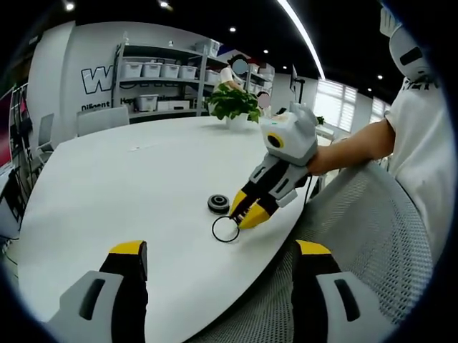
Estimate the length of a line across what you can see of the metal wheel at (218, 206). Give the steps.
Actual span ~ 3.8 cm
Endpoints: (218, 194), (218, 213)
Apparent span = 213 - 194 = 19 px
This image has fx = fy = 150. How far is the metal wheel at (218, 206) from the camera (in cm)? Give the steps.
Distance = focal length * actual span / apparent span = 150 * 3.8 / 19 = 30.0 cm
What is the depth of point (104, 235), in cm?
18.4
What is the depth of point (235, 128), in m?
0.966
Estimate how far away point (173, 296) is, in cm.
13.5
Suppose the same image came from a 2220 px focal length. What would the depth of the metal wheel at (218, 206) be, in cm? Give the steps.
Distance = focal length * actual span / apparent span = 2220 * 3.8 / 19 = 444.0 cm
